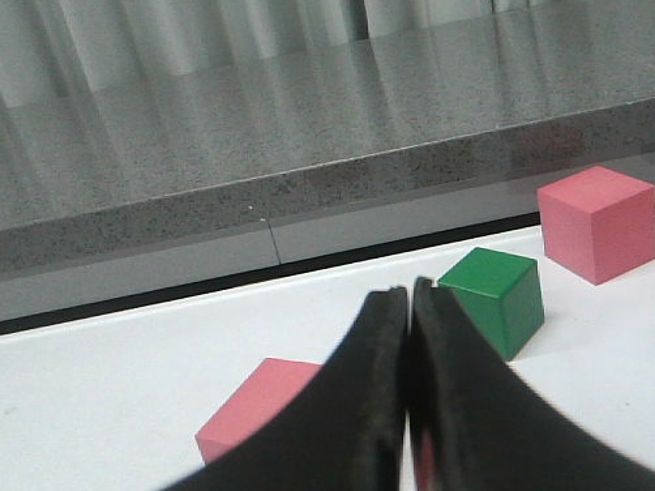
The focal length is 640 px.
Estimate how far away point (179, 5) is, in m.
1.039
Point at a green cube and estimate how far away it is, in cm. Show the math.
Pixel: (495, 284)
Endpoints: (469, 253), (537, 329)
Span in the image = √((537 - 469)² + (329 - 253)²) = 102 px
Actual span ≈ 6.5 cm
Distance from the camera = focal length × actual span / span in the image = 640 × 6.5 / 102 = 40.8 cm
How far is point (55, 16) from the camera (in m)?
1.047
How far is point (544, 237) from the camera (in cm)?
49.8
